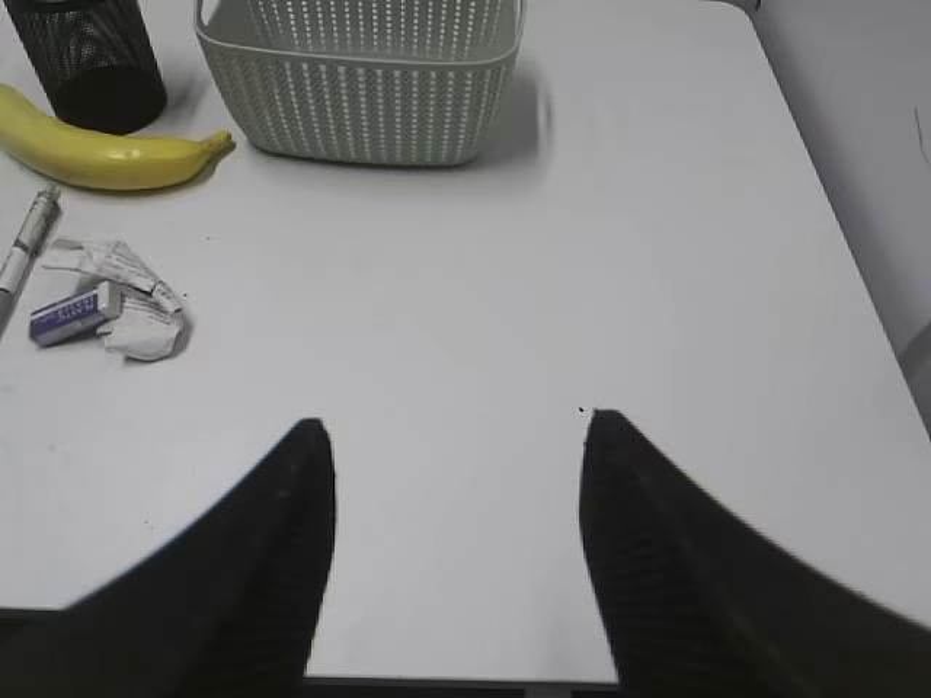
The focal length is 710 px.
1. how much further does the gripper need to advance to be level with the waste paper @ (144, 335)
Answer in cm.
26.3
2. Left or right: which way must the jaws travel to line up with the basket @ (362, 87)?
left
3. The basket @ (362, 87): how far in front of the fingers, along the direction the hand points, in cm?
35.3
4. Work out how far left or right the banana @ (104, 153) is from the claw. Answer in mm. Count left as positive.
216
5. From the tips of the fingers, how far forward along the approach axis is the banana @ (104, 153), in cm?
35.8
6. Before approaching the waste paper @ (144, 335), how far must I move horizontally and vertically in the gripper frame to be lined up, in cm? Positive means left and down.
(17.0, 9.7)
